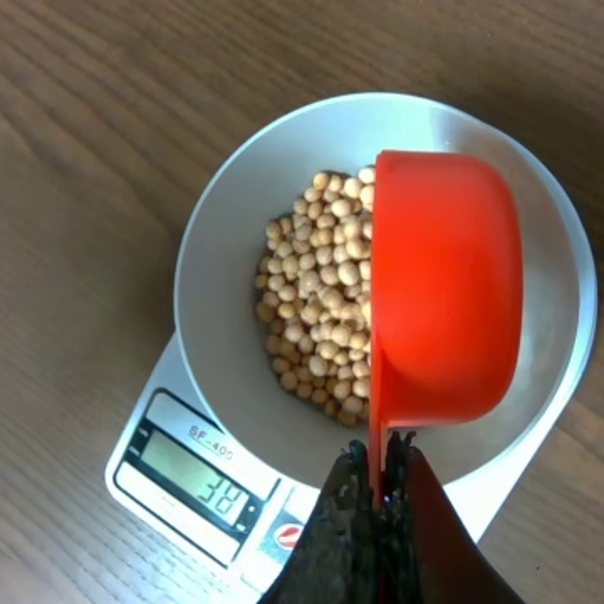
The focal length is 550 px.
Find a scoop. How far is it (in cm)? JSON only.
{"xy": [445, 294], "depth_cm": 9.1}
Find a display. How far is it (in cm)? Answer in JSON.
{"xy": [165, 455], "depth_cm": 23.9}
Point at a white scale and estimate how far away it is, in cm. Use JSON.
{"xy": [207, 494], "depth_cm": 23.6}
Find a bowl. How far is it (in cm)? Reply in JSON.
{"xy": [329, 136], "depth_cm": 17.5}
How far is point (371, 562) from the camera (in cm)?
6.3
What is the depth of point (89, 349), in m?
0.267
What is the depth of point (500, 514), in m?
0.232
